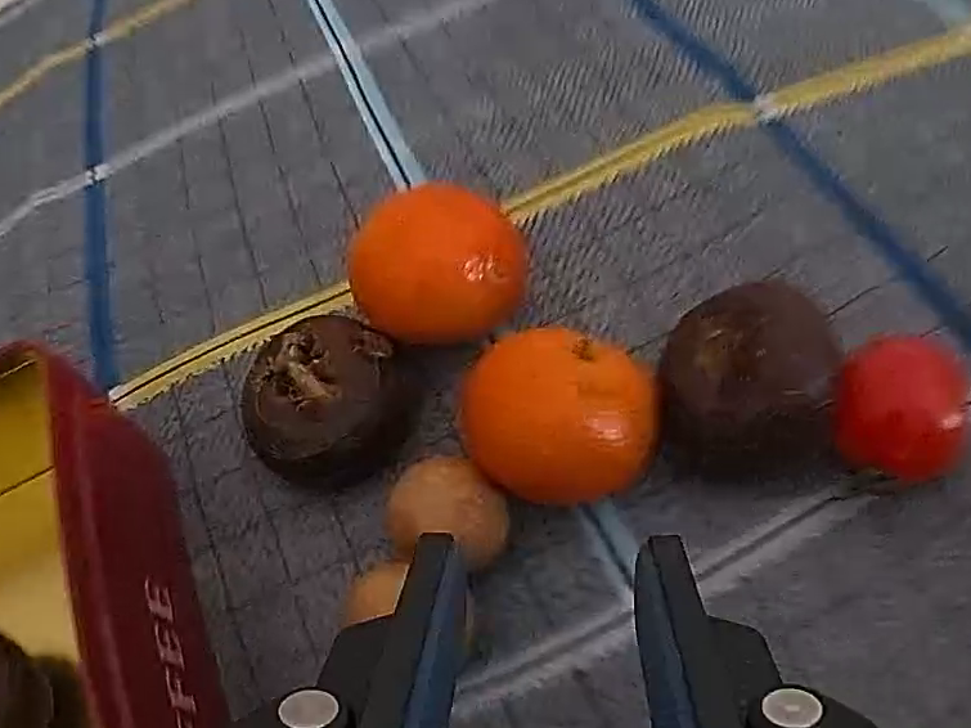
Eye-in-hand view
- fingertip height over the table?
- 0.03 m.
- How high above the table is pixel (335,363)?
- 0.02 m.
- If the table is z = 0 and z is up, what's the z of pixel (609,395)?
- 0.03 m.
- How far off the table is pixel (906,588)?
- 0.00 m.
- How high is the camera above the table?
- 0.16 m.
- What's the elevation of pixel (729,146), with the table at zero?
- 0.00 m.
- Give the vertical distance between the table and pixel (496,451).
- 0.03 m.
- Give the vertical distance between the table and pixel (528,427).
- 0.03 m.
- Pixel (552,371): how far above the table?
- 0.03 m.
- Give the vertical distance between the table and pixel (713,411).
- 0.02 m.
